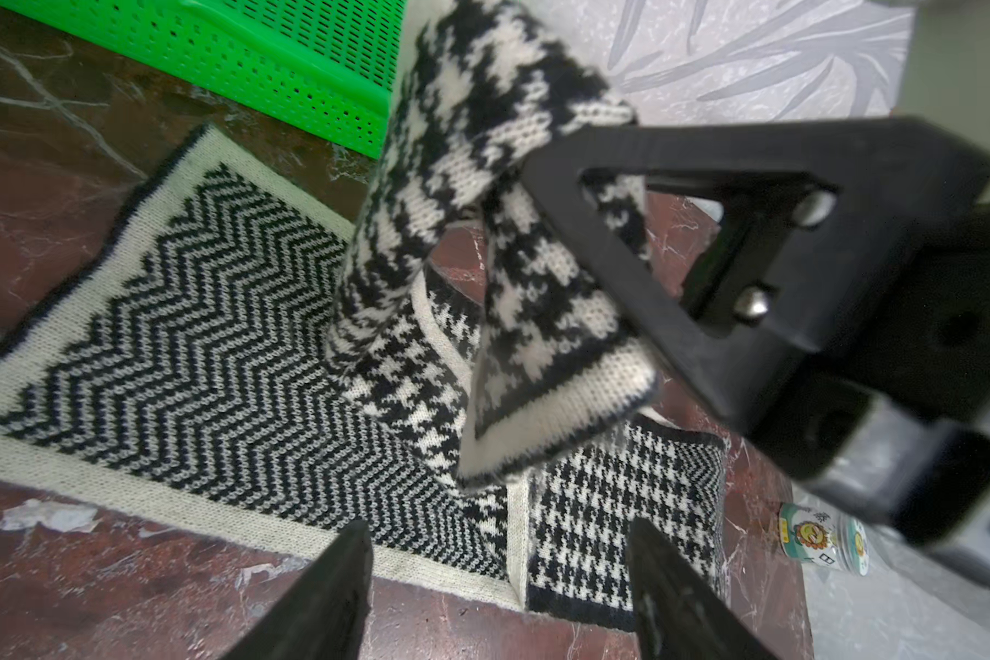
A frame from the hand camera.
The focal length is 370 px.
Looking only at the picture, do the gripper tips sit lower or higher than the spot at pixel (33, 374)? lower
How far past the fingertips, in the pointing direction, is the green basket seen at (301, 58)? 163 millimeters
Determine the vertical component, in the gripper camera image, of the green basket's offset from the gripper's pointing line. up by 118 millimeters
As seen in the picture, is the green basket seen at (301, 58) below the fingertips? no
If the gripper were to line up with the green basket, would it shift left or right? left
